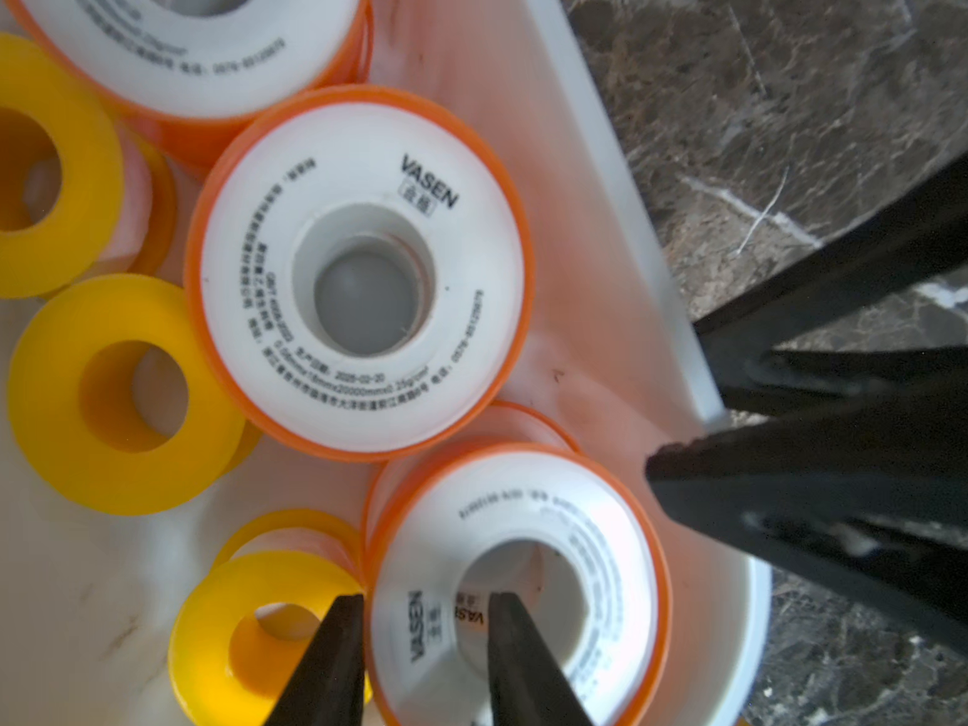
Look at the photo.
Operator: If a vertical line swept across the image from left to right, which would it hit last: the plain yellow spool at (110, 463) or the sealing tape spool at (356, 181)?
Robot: The sealing tape spool
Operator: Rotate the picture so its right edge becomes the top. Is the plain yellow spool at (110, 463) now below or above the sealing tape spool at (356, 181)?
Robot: Below
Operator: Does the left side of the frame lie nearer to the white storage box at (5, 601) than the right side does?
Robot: Yes
